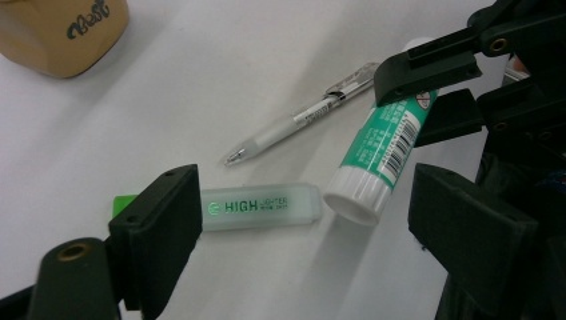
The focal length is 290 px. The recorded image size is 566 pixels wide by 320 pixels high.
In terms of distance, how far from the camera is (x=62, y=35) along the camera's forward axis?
167 mm

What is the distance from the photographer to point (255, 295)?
16.8 centimetres

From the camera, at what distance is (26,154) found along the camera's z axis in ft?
0.583

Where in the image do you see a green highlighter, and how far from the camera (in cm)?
[256,208], 17.1 cm

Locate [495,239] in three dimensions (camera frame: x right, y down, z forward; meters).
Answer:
(0.049, 0.018, 0.066)

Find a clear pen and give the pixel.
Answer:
[301, 120]

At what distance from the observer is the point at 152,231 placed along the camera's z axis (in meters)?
0.067

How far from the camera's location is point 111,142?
18.7 centimetres

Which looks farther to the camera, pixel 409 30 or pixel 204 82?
pixel 409 30

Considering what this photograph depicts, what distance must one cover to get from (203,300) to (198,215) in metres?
0.095

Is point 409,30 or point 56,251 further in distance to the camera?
point 409,30

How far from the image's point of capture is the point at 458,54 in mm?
117

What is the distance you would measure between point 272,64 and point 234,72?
0.030 m

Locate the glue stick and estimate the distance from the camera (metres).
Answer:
[381, 147], 0.120 metres

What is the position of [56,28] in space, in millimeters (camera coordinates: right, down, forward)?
(-128, -75, 163)

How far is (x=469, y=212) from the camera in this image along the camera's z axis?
0.073 m

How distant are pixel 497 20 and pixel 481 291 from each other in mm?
94

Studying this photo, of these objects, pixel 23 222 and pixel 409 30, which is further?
pixel 409 30

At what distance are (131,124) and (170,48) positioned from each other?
0.215 feet

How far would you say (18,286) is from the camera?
155mm
